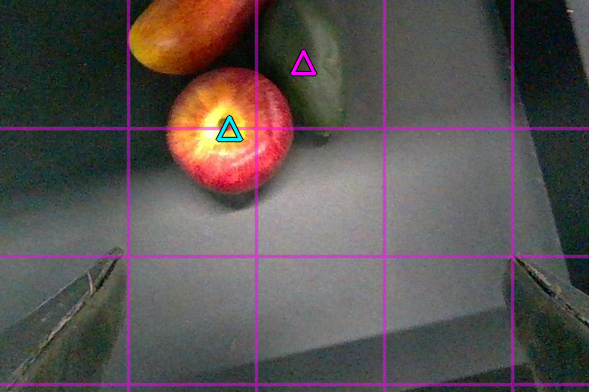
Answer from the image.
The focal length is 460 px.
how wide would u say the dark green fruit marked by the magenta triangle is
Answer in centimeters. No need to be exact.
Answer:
about 5 cm
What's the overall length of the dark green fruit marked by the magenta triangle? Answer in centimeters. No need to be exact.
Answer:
about 8 cm
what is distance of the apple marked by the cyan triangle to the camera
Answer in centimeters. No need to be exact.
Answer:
about 25 cm
